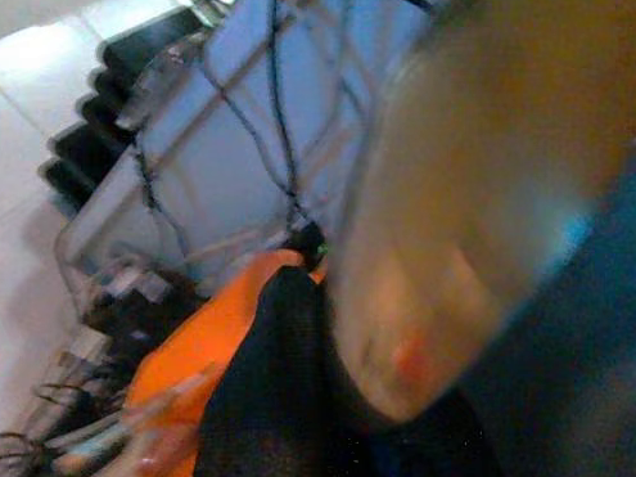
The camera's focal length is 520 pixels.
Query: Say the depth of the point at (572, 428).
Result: 36.8 cm
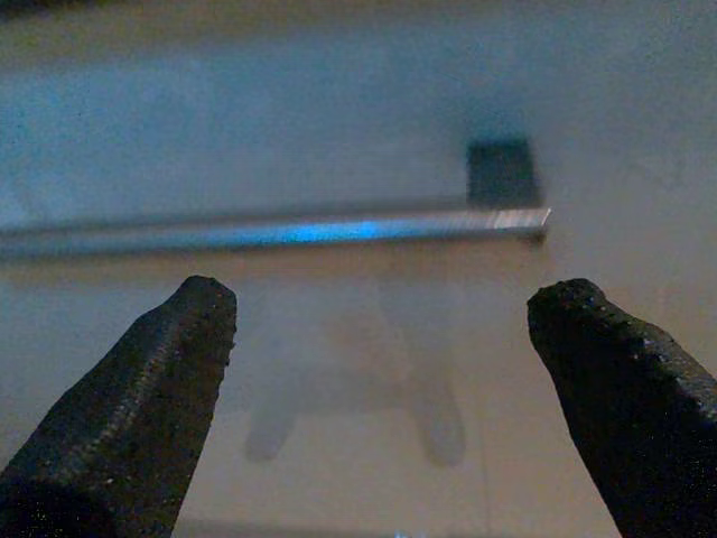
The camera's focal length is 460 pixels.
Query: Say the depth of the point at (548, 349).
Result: 9.5 cm
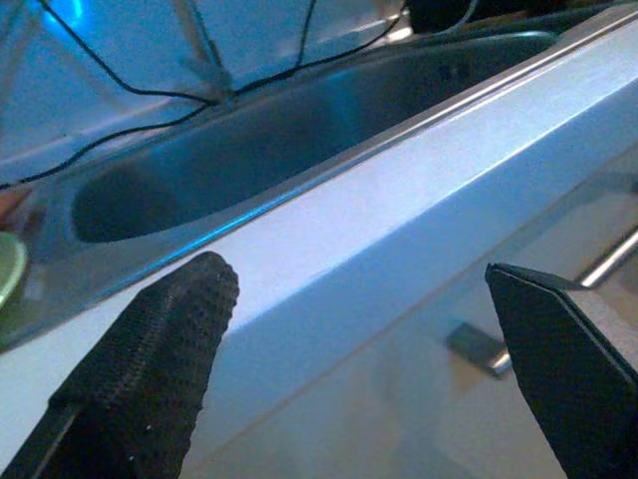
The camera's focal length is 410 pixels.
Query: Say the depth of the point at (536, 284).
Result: 7.9 cm
